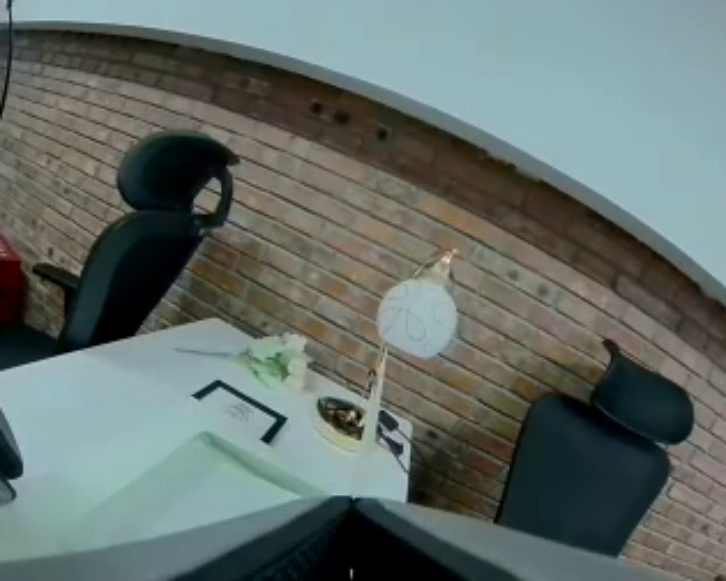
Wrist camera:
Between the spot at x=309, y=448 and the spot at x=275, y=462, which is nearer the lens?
The spot at x=275, y=462.
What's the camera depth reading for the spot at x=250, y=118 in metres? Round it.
0.90 m.
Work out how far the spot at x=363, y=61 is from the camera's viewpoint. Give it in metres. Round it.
0.72 m.
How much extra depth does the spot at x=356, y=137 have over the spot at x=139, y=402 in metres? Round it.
0.41 m.
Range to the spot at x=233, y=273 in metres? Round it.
0.93 m.
